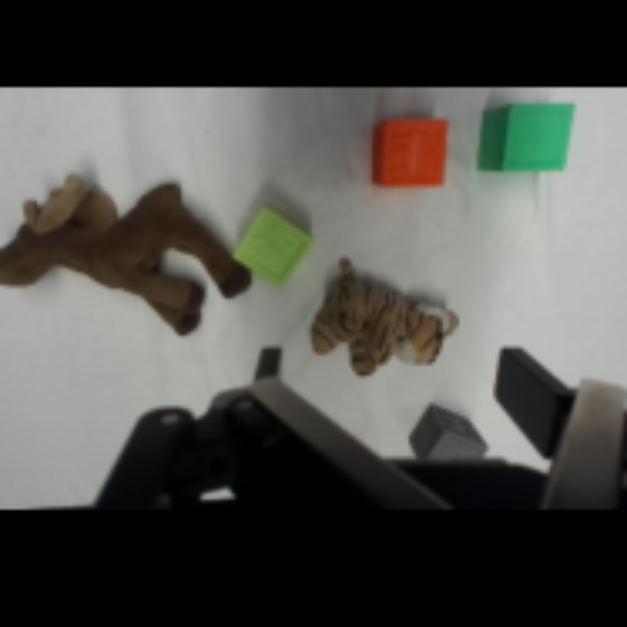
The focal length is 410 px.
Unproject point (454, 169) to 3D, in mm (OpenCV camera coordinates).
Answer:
(138, -142, 396)

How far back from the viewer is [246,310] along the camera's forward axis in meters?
0.432

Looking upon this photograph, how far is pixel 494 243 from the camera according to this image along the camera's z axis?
0.421 metres

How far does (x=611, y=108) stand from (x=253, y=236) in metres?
0.363

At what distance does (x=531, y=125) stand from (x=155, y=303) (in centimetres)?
37.2

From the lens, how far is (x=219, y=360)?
1.473 ft

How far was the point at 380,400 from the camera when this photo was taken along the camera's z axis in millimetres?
474

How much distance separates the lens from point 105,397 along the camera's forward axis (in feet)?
1.499

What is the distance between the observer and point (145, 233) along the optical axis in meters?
0.359

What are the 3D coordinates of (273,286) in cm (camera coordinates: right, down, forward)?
(-4.2, -2.8, 42.5)

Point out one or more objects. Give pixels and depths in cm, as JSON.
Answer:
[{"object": "red block", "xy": [410, 152], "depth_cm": 34.2}, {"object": "green block", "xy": [528, 135], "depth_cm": 34.1}]

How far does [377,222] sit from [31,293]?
1.187 ft

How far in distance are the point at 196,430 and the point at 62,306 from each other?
39.4cm

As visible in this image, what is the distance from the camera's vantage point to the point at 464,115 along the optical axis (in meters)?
0.381

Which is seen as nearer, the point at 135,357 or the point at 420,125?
the point at 420,125

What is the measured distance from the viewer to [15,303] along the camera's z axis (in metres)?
0.417

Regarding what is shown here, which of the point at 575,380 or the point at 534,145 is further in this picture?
the point at 575,380
